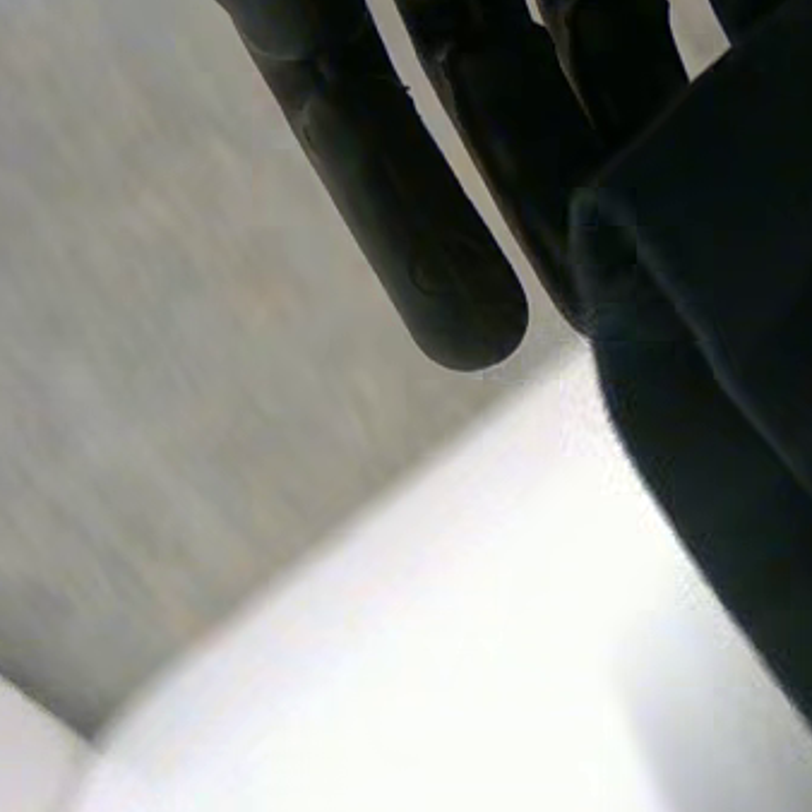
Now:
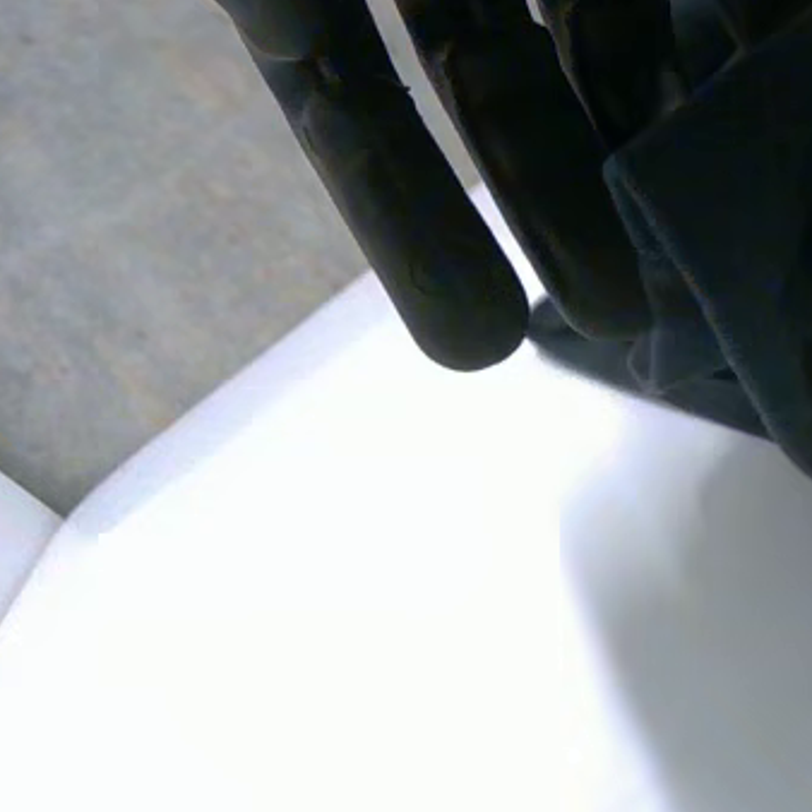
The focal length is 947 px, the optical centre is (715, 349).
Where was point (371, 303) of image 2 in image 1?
[418, 521]
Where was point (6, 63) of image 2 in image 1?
[60, 288]
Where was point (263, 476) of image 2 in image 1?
[324, 742]
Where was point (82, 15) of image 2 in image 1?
[138, 239]
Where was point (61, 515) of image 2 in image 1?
[86, 738]
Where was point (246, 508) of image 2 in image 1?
[310, 783]
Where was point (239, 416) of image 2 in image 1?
[283, 644]
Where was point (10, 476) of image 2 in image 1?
[36, 696]
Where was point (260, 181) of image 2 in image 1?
[305, 390]
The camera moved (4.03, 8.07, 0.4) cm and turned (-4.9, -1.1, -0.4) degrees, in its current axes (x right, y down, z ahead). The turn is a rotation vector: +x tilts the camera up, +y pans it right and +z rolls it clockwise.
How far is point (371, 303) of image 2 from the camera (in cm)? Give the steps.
Match in image 1: (418, 521)
Lens distortion: small
With the camera's turn undone = (418, 521) rotated by (4.9, 1.1, 0.4) degrees = (440, 436)
Disparity in y = 436 − 303 = 133 px
Pixels from centre = 436 − 349 = 87 px
Depth = (focal length × move down − pixels from centre × move ahead) ÷ disparity = (947 × 8.07 − 87 × 0.4) ÷ 133 = (7642.29 − 34.8) ÷ 133 = 7607.49 ÷ 133 = 57.2 cm
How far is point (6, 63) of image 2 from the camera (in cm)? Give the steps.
Match in image 1: (60, 288)
Lens distortion: too large to triangulate
Depth by eye ≈ 53.4 cm
